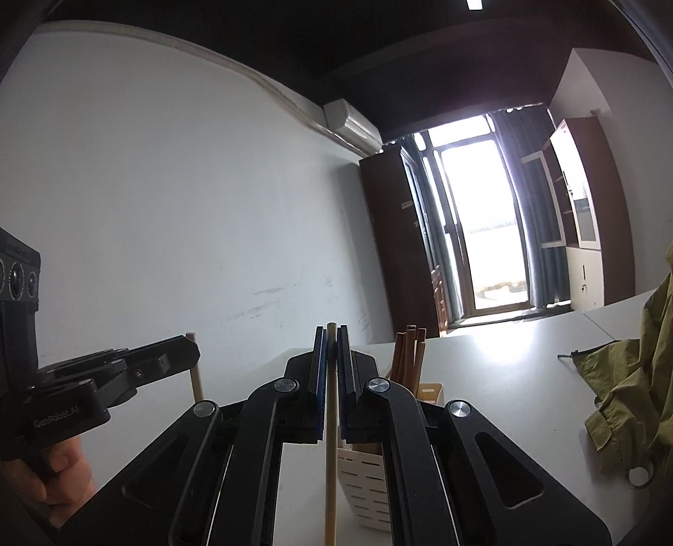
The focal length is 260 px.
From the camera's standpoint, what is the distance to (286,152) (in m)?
1.429

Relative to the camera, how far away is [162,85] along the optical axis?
0.706 m

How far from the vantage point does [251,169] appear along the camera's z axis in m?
1.159

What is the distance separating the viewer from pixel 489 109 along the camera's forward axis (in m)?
2.202

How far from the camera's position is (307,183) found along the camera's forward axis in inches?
61.72

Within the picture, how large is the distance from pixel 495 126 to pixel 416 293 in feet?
7.576

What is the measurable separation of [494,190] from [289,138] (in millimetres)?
2516

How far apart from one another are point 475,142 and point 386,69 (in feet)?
4.804

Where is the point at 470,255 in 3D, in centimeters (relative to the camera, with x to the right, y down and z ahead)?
(170.1, -24.8, 296.6)

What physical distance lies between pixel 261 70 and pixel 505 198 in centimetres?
289.6

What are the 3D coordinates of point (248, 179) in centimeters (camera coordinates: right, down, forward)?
(-42.3, -46.1, 113.8)

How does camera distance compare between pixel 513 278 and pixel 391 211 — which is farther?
pixel 513 278

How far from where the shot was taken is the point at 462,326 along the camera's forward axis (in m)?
2.720

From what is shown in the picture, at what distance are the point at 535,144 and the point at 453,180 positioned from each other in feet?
4.065

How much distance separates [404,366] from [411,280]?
6.951 feet

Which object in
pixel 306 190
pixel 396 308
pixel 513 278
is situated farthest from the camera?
pixel 513 278

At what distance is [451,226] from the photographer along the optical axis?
2.988 m

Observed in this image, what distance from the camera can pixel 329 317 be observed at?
5.040 ft

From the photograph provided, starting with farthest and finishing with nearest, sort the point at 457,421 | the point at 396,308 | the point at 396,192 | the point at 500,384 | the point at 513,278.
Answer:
the point at 513,278 → the point at 396,308 → the point at 396,192 → the point at 500,384 → the point at 457,421

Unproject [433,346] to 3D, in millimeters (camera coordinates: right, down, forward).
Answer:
(312, 230, 773)

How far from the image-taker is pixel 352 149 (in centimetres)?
227.8
